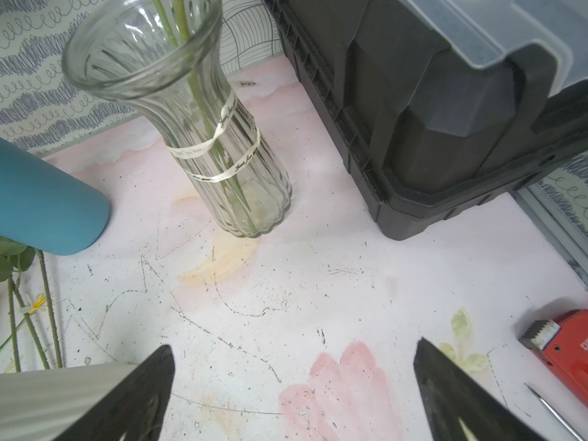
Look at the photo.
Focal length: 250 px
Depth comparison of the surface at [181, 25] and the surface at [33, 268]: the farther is the surface at [33, 268].
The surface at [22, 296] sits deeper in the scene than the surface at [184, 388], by 3.2 inches.
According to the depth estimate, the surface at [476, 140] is 5.3 inches from the camera.
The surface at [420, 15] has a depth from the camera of 5.7 inches.
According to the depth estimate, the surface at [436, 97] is 5.1 inches from the camera.
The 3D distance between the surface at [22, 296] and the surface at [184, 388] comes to 11.2 inches.
